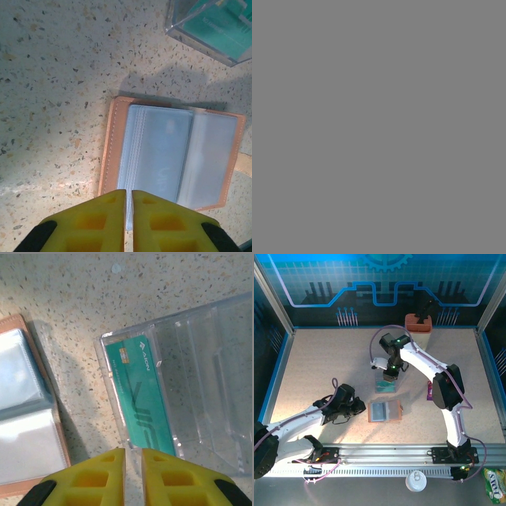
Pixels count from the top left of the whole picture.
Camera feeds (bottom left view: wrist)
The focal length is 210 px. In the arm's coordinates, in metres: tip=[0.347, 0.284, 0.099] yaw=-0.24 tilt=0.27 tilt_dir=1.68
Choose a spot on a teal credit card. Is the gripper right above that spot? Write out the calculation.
Teal credit card: at (140, 396)
Going straight down, the gripper lands at: (140, 414)
Gap right in the image ≈ 0.001 m
Gap up in the image ≈ 0.014 m
Image right, in the arm's axes = (cos(yaw), sin(yaw)) = (cos(-0.24), sin(-0.24)) = (0.971, -0.238)
Image up, in the arm's axes = (-sin(yaw), cos(yaw)) = (0.238, 0.971)
Move = gap right · image right + gap up · image up = 0.001 · (0.971, -0.238) + 0.014 · (0.238, 0.971) = (0.004, 0.013) m
Goal = tip + move = (0.347, 0.284) + (0.004, 0.013) = (0.351, 0.297) m
Length of the move = √(0.004² + 0.013²) = 0.014 m
Lined up (within 0.02 m)? 0.014 < 0.02, so yes
